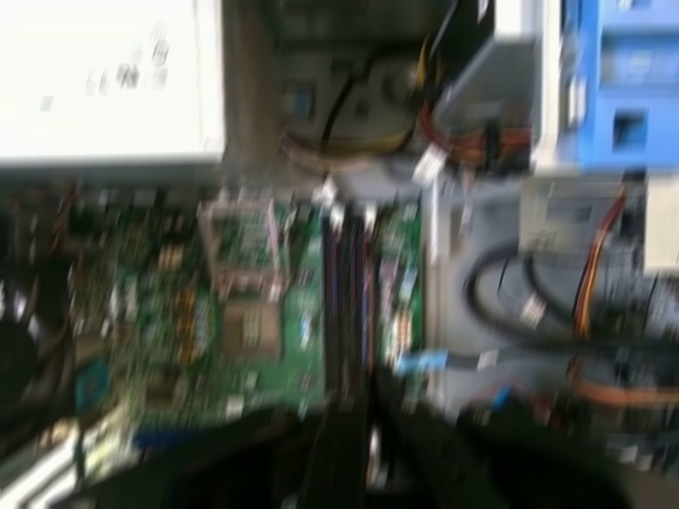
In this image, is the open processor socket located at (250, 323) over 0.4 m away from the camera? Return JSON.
{"result": false}
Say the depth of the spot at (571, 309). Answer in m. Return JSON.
{"result_m": 0.300}
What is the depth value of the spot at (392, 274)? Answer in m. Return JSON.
{"result_m": 0.282}
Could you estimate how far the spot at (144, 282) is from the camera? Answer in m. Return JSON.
{"result_m": 0.285}
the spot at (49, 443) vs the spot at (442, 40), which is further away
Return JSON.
{"result": "spot at (49, 443)"}
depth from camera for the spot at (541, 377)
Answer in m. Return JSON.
{"result_m": 0.303}
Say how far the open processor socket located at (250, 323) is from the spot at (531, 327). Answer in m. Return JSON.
{"result_m": 0.201}
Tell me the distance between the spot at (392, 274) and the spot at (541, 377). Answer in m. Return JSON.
{"result_m": 0.137}
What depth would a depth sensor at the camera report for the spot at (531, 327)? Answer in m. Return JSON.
{"result_m": 0.302}
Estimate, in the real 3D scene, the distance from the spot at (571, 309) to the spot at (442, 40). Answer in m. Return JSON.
{"result_m": 0.205}
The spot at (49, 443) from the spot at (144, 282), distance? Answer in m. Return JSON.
{"result_m": 0.118}
